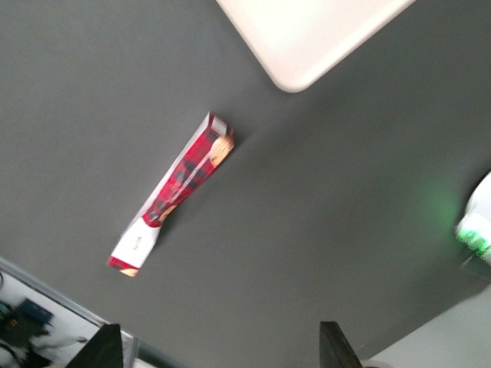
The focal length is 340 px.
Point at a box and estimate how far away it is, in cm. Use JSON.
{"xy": [175, 193], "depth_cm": 46.1}
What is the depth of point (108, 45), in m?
0.427
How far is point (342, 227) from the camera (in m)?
0.596
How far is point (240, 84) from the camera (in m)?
0.464
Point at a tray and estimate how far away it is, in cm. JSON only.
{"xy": [311, 35], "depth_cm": 44.5}
